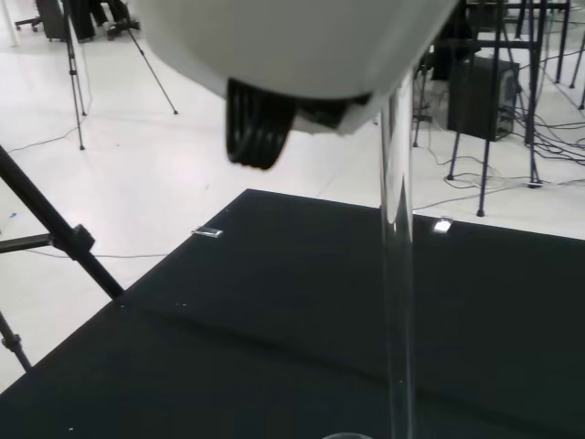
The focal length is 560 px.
[request] Which is at less depth: the surface at (219, 206) or the surface at (432, 365)?
[reply] The surface at (432, 365)
[request] Is distance camera to the surface at (566, 210) smaller than 4.8 m? (Y/N)
[reply] Y
[request] I'd like the distance from the camera to the surface at (147, 173).
[reply] Approx. 2.88 m
[request] Answer this for the image: the surface at (548, 166) closer to the camera than the surface at (209, 303)? (Y/N)
[reply] N
